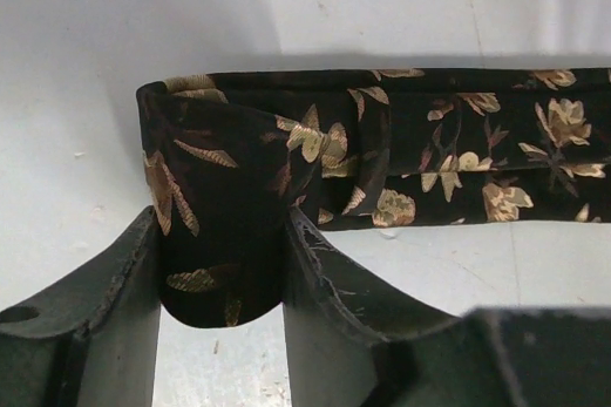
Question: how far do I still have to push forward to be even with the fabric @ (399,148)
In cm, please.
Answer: 4.4 cm

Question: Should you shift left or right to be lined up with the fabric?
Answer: right

